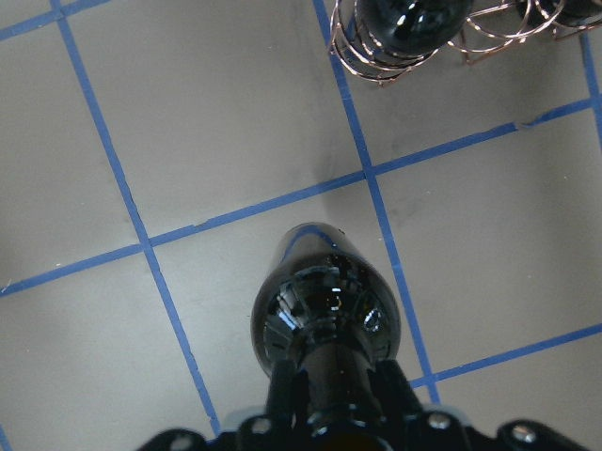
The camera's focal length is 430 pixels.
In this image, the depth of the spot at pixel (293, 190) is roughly 44.7 cm.
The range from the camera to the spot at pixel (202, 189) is 44.6 cm.
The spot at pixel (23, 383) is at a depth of 48.1 cm.
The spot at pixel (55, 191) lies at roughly 44.6 cm from the camera.
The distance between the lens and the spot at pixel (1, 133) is 43.6 cm.
